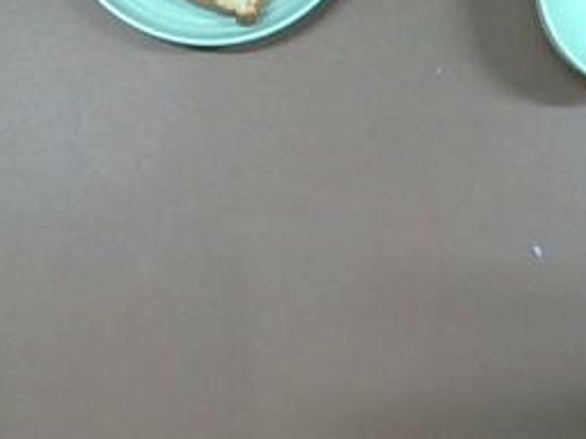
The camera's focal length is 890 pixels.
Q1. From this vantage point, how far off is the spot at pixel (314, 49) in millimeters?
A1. around 585mm

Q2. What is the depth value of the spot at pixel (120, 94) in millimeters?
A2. around 581mm

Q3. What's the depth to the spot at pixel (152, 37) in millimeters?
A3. around 581mm

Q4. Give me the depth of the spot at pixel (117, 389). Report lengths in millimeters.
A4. around 587mm

